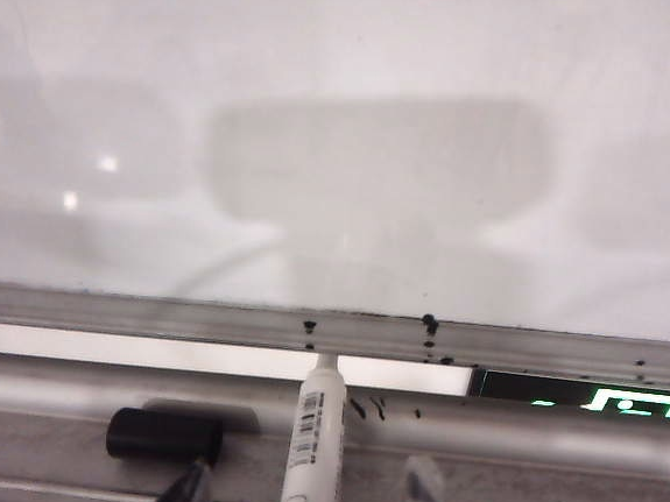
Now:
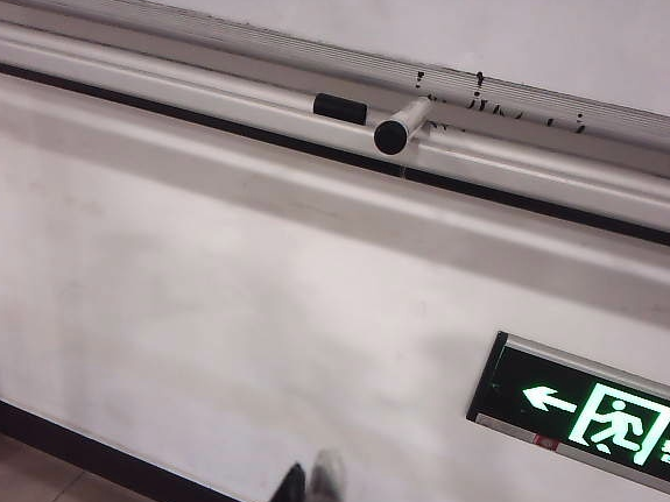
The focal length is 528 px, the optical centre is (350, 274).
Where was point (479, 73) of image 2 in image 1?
[427, 317]
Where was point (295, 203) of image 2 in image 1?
hidden
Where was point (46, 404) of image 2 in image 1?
out of view
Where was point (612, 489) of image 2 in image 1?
out of view
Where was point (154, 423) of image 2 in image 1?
out of view
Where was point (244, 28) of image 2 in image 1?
out of view
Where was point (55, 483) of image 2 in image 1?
out of view
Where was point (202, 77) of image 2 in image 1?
out of view
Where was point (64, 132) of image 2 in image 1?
out of view
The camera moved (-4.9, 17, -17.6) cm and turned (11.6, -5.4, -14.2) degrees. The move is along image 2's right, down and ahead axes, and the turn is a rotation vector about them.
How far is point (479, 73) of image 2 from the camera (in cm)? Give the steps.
Same point in image 1: (427, 317)
Lens distortion: small
Without the rotation = (427, 317) rotated by (-11.6, 5.4, 14.2) degrees = (455, 454)
Shift in y = 454 - 73 = 381 px
Pixels from centre = 454 - 274 = 180 px
Depth = (focal length * move down - pixels from centre * move ahead) / shift = (528 * 17 - 180 * (-17.6)) / 381 = (8976 - (-3168)) / 381 = 12144 / 381 = 31.9 cm
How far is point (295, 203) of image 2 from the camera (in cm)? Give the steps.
Same point in image 1: hidden, so can't triangulate
Depth ≈ 43.9 cm
